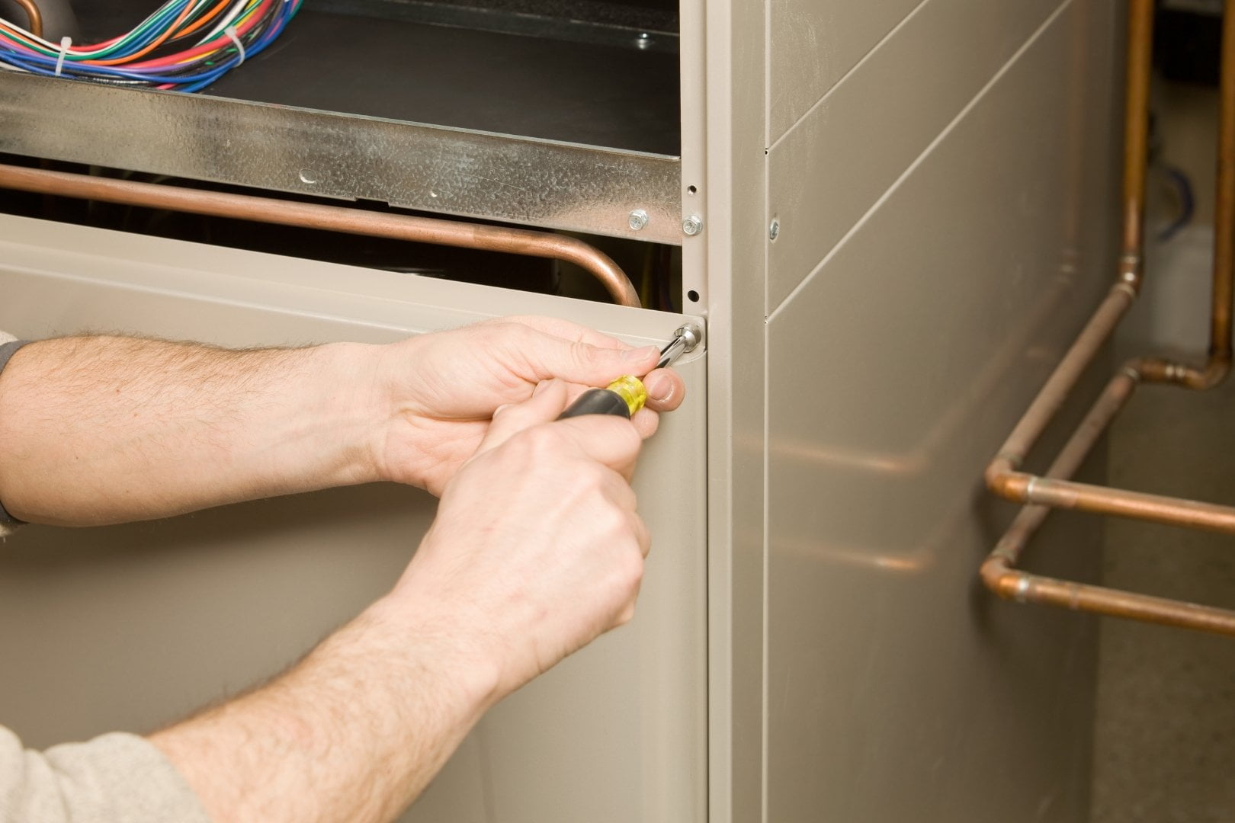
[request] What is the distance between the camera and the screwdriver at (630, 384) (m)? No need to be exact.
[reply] Looks like 1.3 m.
